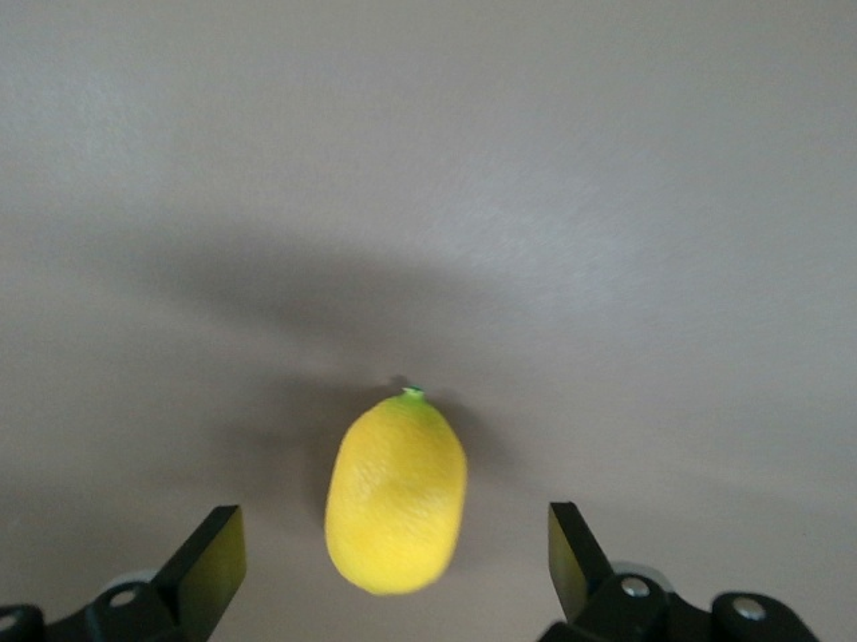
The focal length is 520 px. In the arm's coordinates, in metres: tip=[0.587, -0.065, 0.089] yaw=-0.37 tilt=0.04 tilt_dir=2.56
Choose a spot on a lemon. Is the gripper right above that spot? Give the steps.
Lemon: at (397, 494)
Going straight down, the gripper lands at: (409, 451)
Gap right in the image ~ -0.005 m
Gap up in the image ~ -0.015 m
Image right, in the arm's axes = (cos(yaw), sin(yaw)) = (cos(-0.37), sin(-0.37)) = (0.932, -0.362)
Image up, in the arm's axes = (-sin(yaw), cos(yaw)) = (0.362, 0.932)
Move = gap right * image right + gap up * image up = -0.005 * (0.932, -0.362) + (-0.015) * (0.362, 0.932) = (-0.010, -0.012) m
Goal = tip + move = (0.587, -0.065) + (-0.010, -0.012) = (0.577, -0.077) m
Distance to move = sqrt((-0.010)**2 + (-0.012)**2) = 0.016 m
Lined up (within 0.02 m)? 0.016 < 0.02, so yes
